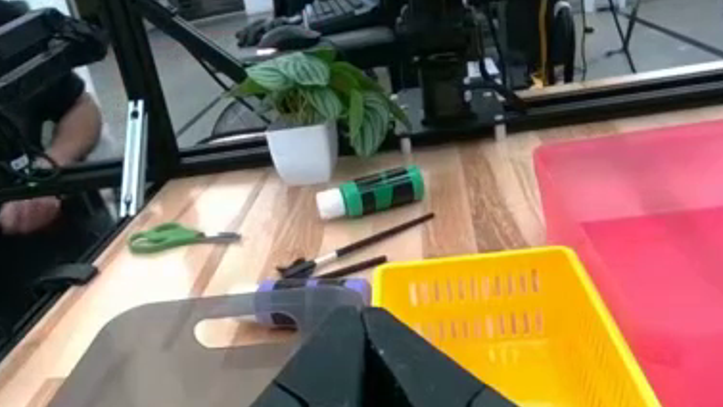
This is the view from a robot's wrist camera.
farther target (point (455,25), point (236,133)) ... point (236,133)
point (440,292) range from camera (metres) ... 0.38
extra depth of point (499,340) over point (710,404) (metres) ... 0.09
